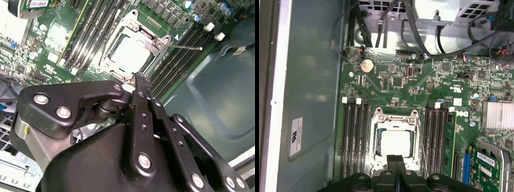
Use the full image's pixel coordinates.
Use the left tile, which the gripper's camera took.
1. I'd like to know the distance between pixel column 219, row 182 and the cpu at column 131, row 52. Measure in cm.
17.9 centimeters
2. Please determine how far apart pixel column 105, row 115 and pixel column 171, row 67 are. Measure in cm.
16.1 centimeters
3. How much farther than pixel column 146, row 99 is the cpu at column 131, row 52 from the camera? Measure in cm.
10.3 centimeters
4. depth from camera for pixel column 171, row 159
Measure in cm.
7.7 centimeters
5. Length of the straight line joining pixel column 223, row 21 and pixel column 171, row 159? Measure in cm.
20.9 centimeters
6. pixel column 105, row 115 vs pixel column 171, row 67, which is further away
pixel column 171, row 67
